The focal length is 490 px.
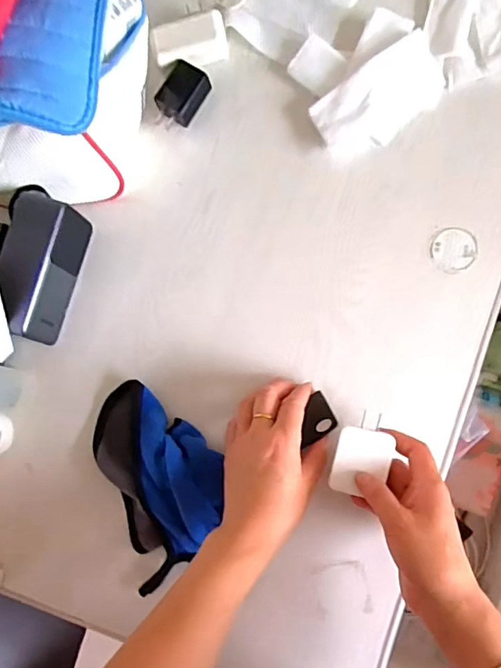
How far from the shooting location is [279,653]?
0.401 metres

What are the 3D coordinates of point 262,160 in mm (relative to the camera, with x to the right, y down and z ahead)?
(15, -166, 523)

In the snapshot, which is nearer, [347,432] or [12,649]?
[347,432]

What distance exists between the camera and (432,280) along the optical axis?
1.497 ft

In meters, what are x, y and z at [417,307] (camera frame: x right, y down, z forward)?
(0.158, -0.022, 0.455)

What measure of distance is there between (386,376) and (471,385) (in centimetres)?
7.6

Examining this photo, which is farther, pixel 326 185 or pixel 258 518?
pixel 326 185

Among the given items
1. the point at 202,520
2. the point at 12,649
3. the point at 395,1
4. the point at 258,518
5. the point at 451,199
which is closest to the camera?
the point at 258,518

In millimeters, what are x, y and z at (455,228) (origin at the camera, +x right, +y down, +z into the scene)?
(192, -94, 462)

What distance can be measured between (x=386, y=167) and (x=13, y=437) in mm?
453

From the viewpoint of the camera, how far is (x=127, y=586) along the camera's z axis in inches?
17.42

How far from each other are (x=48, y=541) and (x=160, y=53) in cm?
48.9

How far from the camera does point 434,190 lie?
1.562 ft

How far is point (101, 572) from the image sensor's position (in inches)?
17.76

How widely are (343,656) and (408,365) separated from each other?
0.901 ft

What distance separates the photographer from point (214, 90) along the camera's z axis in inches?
21.03

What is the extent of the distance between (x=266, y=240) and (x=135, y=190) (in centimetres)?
14.4

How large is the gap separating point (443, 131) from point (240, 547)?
41.8 centimetres

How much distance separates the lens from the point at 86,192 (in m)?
0.514

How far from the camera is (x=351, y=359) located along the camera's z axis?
0.457m

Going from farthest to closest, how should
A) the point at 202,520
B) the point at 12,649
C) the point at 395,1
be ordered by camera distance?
the point at 12,649 → the point at 395,1 → the point at 202,520

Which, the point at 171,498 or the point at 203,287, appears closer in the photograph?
the point at 171,498

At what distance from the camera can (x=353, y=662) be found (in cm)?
38.8
